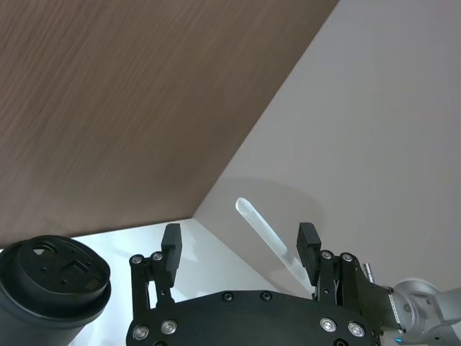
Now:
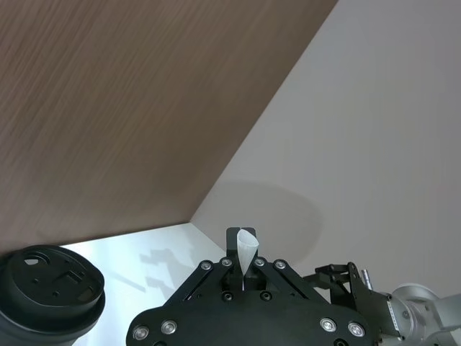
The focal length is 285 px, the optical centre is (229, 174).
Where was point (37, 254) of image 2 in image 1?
[45, 244]
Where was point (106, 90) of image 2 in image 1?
[111, 84]
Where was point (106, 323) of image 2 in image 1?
[111, 314]
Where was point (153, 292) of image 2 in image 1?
hidden
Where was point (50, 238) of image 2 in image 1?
[57, 230]
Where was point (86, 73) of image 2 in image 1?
[91, 67]
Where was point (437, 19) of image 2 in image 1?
[442, 13]
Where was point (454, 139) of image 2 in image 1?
[459, 134]
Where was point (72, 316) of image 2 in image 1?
[79, 303]
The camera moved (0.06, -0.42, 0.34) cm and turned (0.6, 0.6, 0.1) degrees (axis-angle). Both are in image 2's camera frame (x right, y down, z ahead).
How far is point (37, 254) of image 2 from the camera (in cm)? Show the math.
In image 1: (45, 244)
Lens distortion: small
With the camera's turn undone = (45, 244) rotated by (-0.6, -0.6, -0.1) degrees = (40, 248)
Disparity in y = 248 − 254 = -6 px, too small to triangulate
Depth by eye ≈ 23.1 cm
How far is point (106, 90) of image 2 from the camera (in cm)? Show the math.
In image 1: (111, 84)
Lens distortion: small
With the camera's turn undone = (111, 84) rotated by (-0.6, -0.6, -0.1) degrees = (108, 87)
Disparity in y = 87 − 90 = -3 px, too small to triangulate
Depth by eye ≈ 32.8 cm
